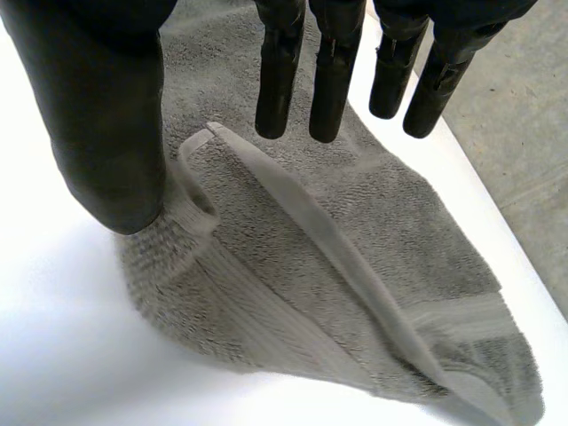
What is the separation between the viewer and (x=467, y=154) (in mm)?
682

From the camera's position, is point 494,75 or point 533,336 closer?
point 533,336

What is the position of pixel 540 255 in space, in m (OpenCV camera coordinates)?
(0.418, 0.073, 0.559)

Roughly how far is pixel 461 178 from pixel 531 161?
0.12 m

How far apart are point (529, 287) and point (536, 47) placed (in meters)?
0.43

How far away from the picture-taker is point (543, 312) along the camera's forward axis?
0.49 meters

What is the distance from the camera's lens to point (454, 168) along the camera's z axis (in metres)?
0.61

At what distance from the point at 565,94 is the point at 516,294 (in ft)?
1.17

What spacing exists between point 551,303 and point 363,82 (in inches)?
17.65

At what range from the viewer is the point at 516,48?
0.65 meters

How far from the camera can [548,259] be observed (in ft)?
1.81

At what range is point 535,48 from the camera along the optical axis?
62.1cm

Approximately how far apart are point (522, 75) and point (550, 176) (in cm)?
19.9

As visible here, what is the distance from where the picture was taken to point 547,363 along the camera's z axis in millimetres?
416

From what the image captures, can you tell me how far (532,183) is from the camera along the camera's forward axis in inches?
23.11

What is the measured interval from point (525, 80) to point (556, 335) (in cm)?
43.8

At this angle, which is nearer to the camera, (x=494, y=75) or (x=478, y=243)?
(x=478, y=243)

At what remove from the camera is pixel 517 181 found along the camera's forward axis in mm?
605

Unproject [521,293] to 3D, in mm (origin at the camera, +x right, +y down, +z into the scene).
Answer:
(334, 116, 481)

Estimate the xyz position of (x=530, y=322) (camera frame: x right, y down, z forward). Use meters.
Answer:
(0.324, 0.146, 0.450)
